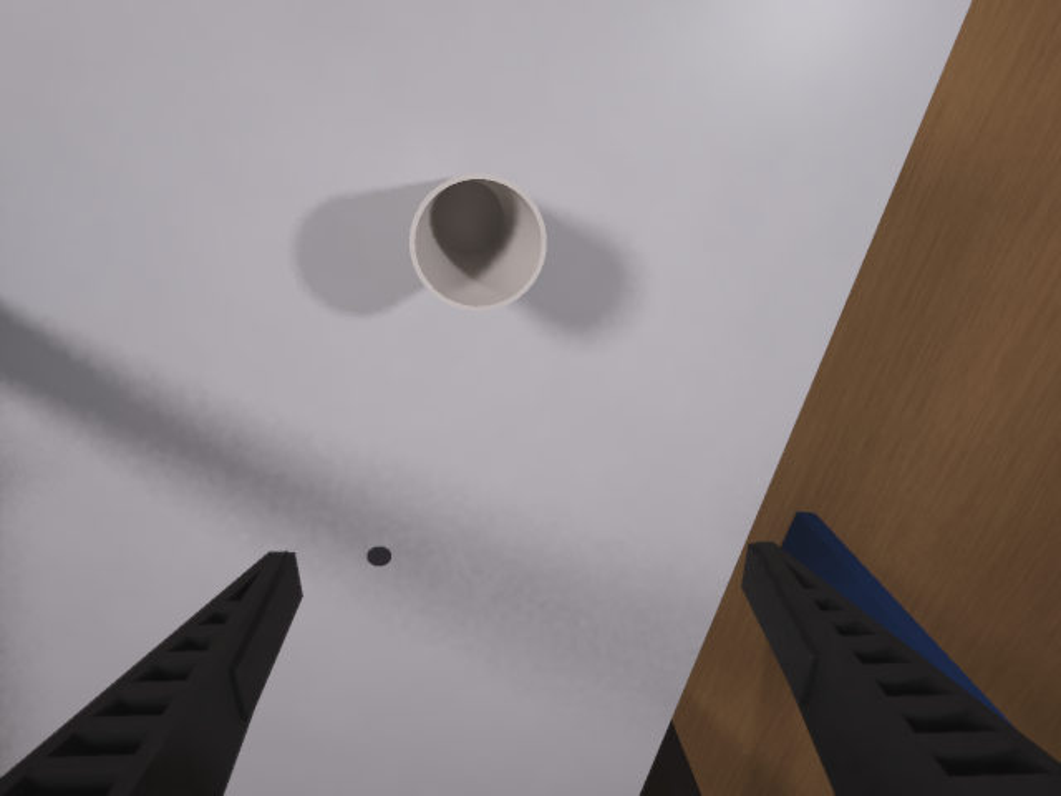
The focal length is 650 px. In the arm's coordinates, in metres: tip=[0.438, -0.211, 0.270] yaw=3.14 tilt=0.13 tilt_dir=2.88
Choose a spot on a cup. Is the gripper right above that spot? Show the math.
Cup: at (478, 242)
Where the gripper would land: (454, 253)
Offset right in the image ≈ 0.018 m
Offset up in the image ≈ 0.005 m
Image right, in the arm's axes = (cos(yaw), sin(yaw)) = (cos(3.14), sin(3.14)) = (-1.000, 0.002)
Image up, in the arm's axes = (-sin(yaw), cos(yaw)) = (-0.002, -1.000)
Move = offset right × image right + offset up × image up = 0.018 × (-1.000, 0.002) + 0.005 × (-0.002, -1.000) = (-0.018, -0.005) m
Goal = tip + move = (0.438, -0.211) + (-0.018, -0.005) = (0.420, -0.216) m
Length of the move = √((-0.018)² + (-0.005)²) = 0.019 m
Lined up (within 0.02 m)? 0.019 < 0.02, so yes
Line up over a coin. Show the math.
Coin: at (378, 556)
Where the gripper would land: (454, 253)
Offset right in the image ≈ -0.078 m
Offset up in the image ≈ -0.263 m
Image right, in the arm's axes = (cos(yaw), sin(yaw)) = (cos(3.14), sin(3.14)) = (-1.000, 0.002)
Image up, in the arm's axes = (-sin(yaw), cos(yaw)) = (-0.002, -1.000)
Move = offset right × image right + offset up × image up = -0.078 × (-1.000, 0.002) + (-0.263) × (-0.002, -1.000) = (0.079, 0.263) m
Goal = tip + move = (0.438, -0.211) + (0.079, 0.263) = (0.517, 0.052) m
Length of the move = √(0.079² + 0.263²) = 0.275 m
Lined up to begin with (within 0.02 m)? 0.275 ≥ 0.02, so no
